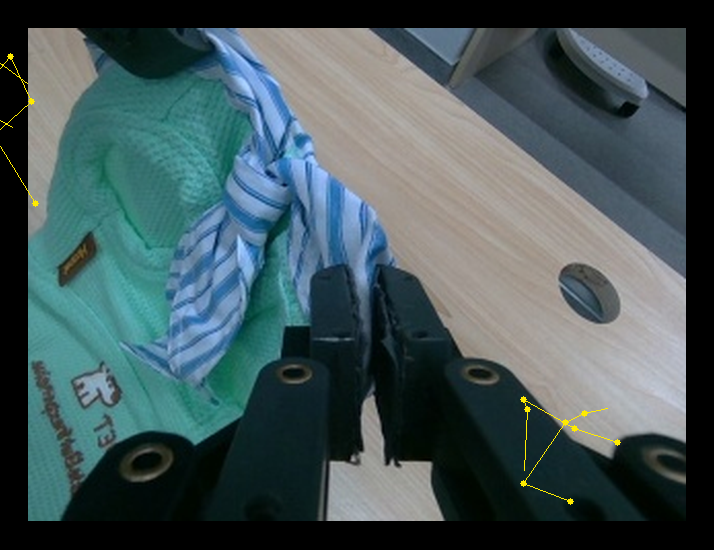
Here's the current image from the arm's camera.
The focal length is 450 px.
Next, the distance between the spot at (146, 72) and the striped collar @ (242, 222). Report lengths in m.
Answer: About 0.055 m
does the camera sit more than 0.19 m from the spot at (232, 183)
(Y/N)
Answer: N
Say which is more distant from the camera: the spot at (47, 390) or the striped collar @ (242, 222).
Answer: The spot at (47, 390)
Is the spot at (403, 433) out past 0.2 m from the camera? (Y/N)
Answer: N
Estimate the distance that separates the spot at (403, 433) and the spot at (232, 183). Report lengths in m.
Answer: About 0.067 m
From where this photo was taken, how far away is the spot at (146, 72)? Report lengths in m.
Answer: About 0.121 m
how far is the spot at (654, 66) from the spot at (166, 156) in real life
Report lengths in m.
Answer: About 1.245 m
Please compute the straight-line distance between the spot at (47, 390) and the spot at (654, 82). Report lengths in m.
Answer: About 1.296 m
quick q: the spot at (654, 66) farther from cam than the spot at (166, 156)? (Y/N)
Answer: Y
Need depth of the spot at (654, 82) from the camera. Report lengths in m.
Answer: About 1.070 m
